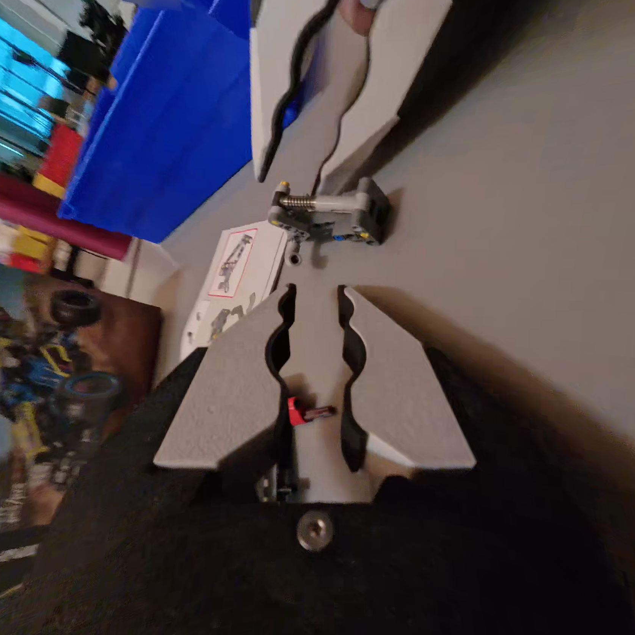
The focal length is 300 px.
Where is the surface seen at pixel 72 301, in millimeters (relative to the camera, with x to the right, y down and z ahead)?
(-217, -13, 270)

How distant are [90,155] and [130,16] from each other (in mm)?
3858

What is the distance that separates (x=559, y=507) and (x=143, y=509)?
77 millimetres

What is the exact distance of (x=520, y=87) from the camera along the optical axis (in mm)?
131

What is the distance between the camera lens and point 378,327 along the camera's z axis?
10.6 centimetres

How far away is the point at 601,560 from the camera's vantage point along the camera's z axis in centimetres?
7.7

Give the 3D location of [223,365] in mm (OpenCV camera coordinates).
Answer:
(-27, 14, 89)

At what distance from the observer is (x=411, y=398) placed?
0.258 feet

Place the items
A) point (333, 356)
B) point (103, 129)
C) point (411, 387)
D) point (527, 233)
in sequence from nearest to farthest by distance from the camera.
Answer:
1. point (411, 387)
2. point (527, 233)
3. point (333, 356)
4. point (103, 129)

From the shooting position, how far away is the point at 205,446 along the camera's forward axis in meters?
0.067

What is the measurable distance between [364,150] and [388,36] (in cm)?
4.2

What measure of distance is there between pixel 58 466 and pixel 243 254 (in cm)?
21.9

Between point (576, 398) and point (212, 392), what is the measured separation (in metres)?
0.105

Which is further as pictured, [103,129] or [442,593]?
[103,129]

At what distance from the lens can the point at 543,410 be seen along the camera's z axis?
95 millimetres

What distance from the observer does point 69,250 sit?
1629 mm

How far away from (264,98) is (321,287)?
0.097 meters

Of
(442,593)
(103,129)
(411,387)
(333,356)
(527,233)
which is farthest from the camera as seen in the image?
(103,129)

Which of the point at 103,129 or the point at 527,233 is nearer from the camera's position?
the point at 527,233

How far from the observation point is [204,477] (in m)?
0.061

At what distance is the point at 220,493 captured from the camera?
6.4 centimetres

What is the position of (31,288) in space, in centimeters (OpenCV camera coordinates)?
(-23.6, -2.3, 25.3)

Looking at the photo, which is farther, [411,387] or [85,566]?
[411,387]
